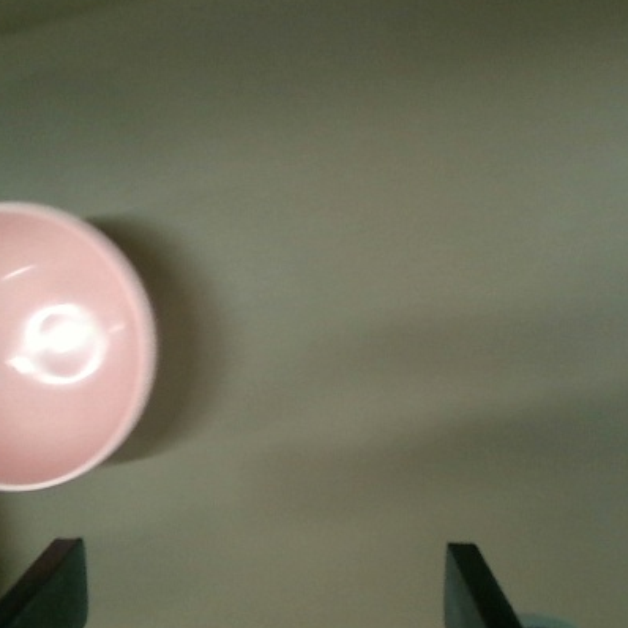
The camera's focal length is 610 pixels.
[INFO] the pink bowl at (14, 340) L-R distance from jaws: left by 149mm
[INFO] jaw tips to the pink bowl forward along the tool axis: 175mm
[INFO] Up/down to aim the fingers at the pink bowl (camera frame): up
